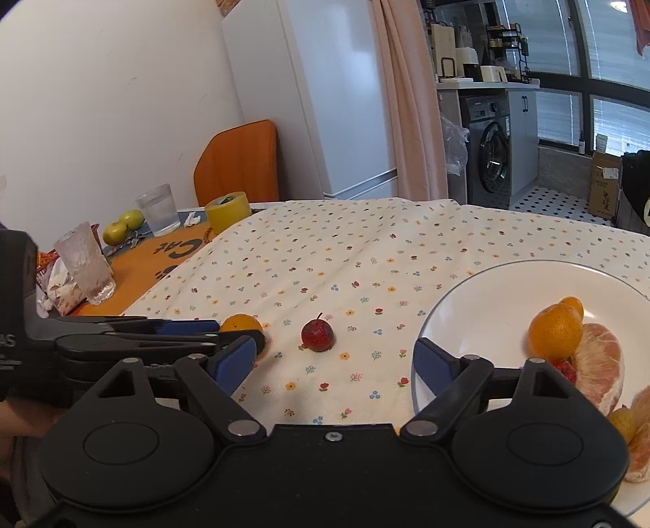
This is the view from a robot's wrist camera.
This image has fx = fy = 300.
Prompt: How far away from the viewer does the spot at (164,125) sit? I need it in centimeters. Round it.
Response: Its depth is about 103 cm.

Prompt: How far away from the viewer does the spot at (507,208) sit? I need it in centimeters. Round it.
Response: Its depth is about 182 cm.

Prompt: How far away from the viewer does the spot at (465,242) sit? I need it in centimeters. Round it.
Response: Its depth is about 32 cm.

Prompt: How far away from the viewer does the spot at (165,74) sit? I need it in centimeters. Round it.
Response: Its depth is about 94 cm.

Prompt: How far away from the viewer does the spot at (426,206) sit? I need it in centimeters. Round it.
Response: Its depth is about 41 cm.

Prompt: How far away from the viewer does the spot at (159,276) sit? I need it in centimeters. Round it.
Response: Its depth is about 42 cm.

